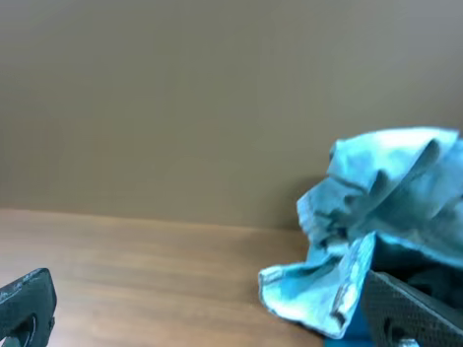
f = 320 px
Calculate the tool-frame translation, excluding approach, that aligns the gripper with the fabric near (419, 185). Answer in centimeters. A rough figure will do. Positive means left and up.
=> (-25, -11)
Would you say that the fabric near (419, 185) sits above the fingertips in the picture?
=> yes
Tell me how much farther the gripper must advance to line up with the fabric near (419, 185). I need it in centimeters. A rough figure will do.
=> 28
